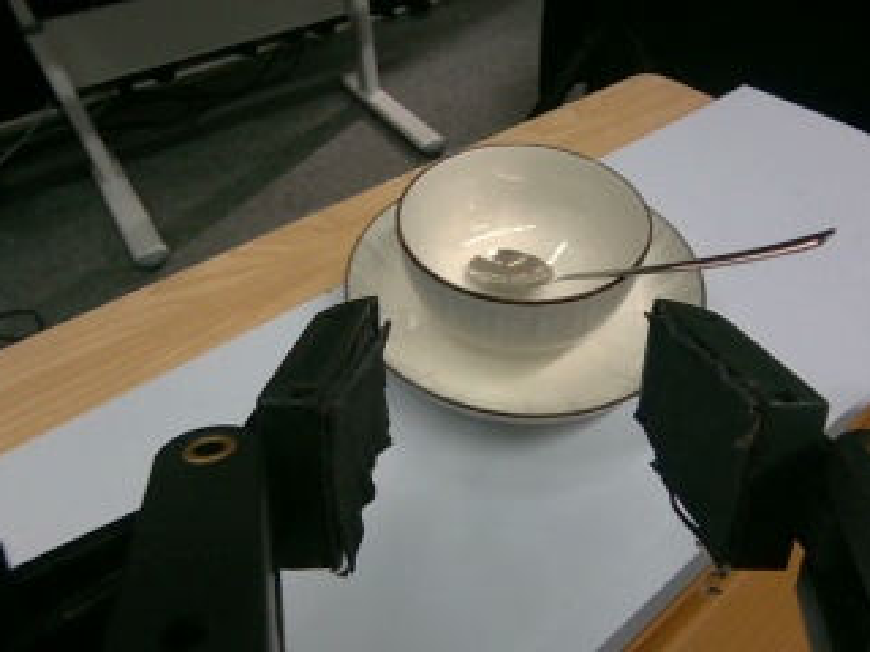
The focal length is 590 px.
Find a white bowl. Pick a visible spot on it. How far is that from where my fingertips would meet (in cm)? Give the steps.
Where the fingertips would meet: at (509, 365), depth ~ 11.4 cm
White bowl: at (528, 196), depth ~ 31.0 cm
Forward = object depth - fingertip depth = 31.0 - 11.4 = 19.6 cm
Right of the fingertips ~ 2.7 cm
Down from the fingertips ~ -7.6 cm
Distance = sqrt(forward**2 + right**2 + down**2) = sqrt(19.6**2 + 2.7**2 + (-7.6)**2) = 21.2 cm
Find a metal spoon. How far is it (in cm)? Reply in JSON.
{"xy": [504, 267], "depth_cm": 30.5}
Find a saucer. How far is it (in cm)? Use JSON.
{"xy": [550, 387], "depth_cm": 27.8}
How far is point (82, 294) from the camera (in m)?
1.260
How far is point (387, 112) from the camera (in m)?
1.644
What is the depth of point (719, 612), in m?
0.217
